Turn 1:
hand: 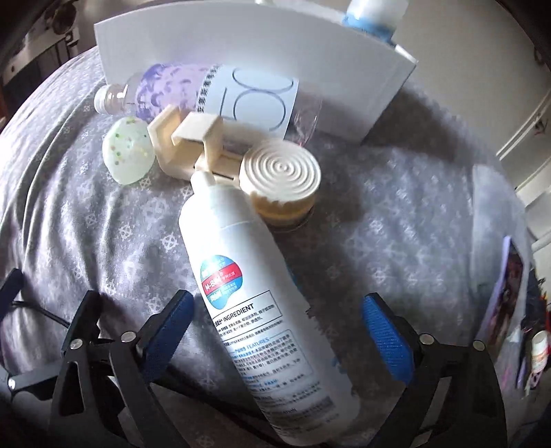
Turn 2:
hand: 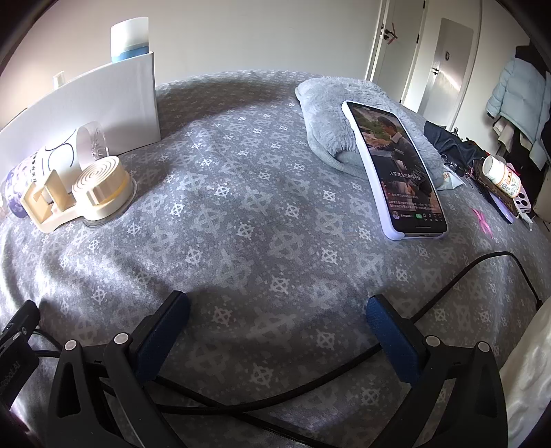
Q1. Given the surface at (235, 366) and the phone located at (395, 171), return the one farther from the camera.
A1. the phone located at (395, 171)

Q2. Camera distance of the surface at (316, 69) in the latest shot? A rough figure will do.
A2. 111 cm

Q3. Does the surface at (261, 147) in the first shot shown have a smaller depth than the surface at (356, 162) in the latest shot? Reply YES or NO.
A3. YES

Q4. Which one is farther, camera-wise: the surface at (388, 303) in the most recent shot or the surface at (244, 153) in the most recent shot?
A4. the surface at (244, 153) in the most recent shot

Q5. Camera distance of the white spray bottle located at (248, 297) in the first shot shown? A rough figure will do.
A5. 7 cm

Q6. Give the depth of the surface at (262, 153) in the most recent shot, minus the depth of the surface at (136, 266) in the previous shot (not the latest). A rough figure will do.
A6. 8 cm

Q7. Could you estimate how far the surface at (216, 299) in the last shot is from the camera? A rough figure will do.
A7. 10 cm

